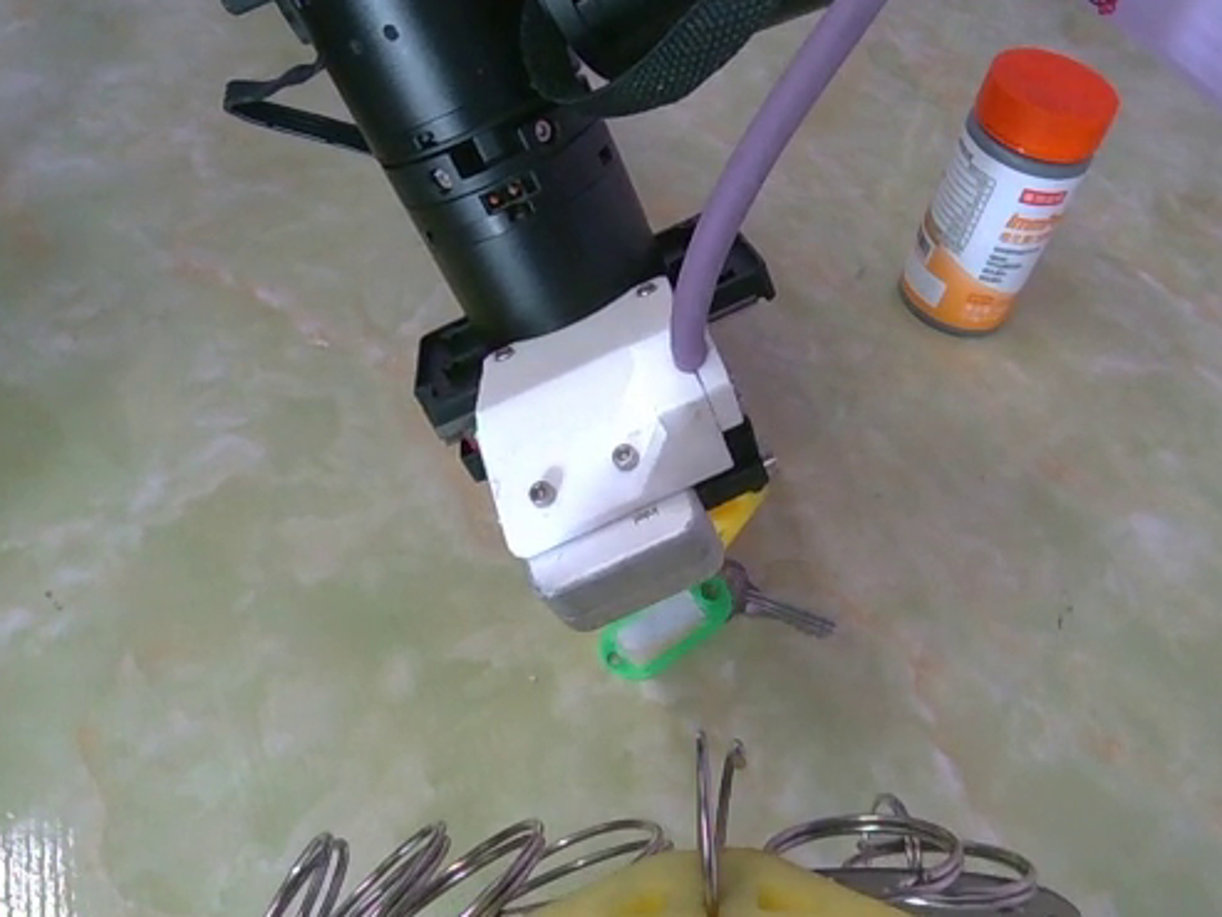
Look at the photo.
Prompt: I need the width of the orange-capped bottle near 1042,117.
A. 3cm
B. 8cm
C. 5cm
Response: C

Prompt: Work out how far the orange-capped bottle near 1042,117 is from the camera's viewpoint.
A. 60cm
B. 35cm
Response: B

